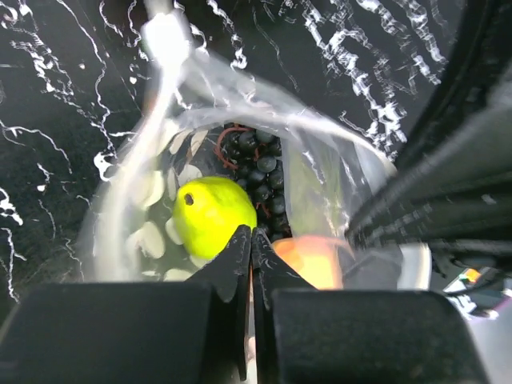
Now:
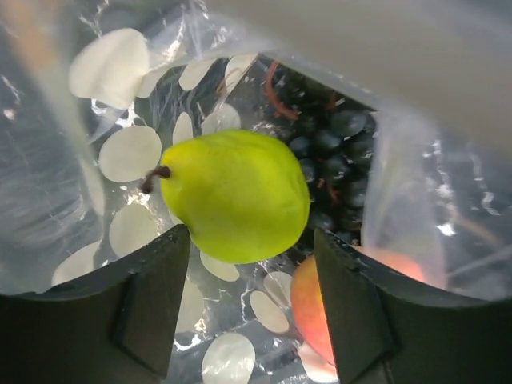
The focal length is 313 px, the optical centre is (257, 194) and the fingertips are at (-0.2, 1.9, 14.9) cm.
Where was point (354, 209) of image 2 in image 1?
[279, 215]
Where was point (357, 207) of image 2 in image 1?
[280, 214]
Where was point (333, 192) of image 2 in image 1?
[265, 210]
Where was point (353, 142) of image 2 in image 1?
[271, 176]
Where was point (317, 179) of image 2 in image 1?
[254, 203]
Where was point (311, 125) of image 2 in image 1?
[246, 171]
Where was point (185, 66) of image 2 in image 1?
[175, 138]
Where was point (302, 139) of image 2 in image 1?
[242, 180]
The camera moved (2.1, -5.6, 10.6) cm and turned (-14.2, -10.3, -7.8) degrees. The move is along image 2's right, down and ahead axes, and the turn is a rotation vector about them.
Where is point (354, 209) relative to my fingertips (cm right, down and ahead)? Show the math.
Match in image 1: (279, 215)
Lens distortion: small
With the camera's turn undone = (279, 215) rotated by (14.2, 10.3, 7.8) degrees = (340, 143)
Shift in y = 143 - 209 = -66 px
Pixels from centre = 143 - 194 = -51 px
Depth = (focal length × move down - pixels from centre × move ahead) / shift = (313 × (-5.6) - (-51) × 10.6) / (-66) = (-1752.8 - (-540.6)) / (-66) = -1212.2 / (-66) = 18.4 cm
Right of the camera = (x - centre x) × depth / focal length = (354 - 257) × 18.4 / 313 = 5.7 cm
Down from the camera = (y - centre y) × depth / focal length = (209 - 194) × 18.4 / 313 = 0.9 cm
From the fingertips = (right, down, depth) - fingertips = (5.7, 0.9, 18.4) - (-0.2, 1.9, 14.9) = (5.9, -1.0, 3.5) cm
Between the fingers? no
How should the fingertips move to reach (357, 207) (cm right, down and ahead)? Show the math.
Match in image 1: (280, 214)
Lens distortion: small
With the camera's turn undone = (280, 214) rotated by (14.2, 10.3, 7.8) degrees = (341, 142)
Shift in y = 142 - 207 = -65 px
Pixels from centre = 142 - 194 = -52 px
Depth = (focal length × move down - pixels from centre × move ahead) / shift = (313 × (-5.6) - (-52) × 10.6) / (-65) = (-1752.8 - (-551.2)) / (-65) = -1201.6 / (-65) = 18.5 cm
Right of the camera = (x - centre x) × depth / focal length = (357 - 257) × 18.5 / 313 = 5.9 cm
Down from the camera = (y - centre y) × depth / focal length = (207 - 194) × 18.5 / 313 = 0.8 cm
From the fingertips = (right, down, depth) - fingertips = (5.9, 0.8, 18.5) - (-0.2, 1.9, 14.9) = (6.1, -1.1, 3.6) cm
Between the fingers? no
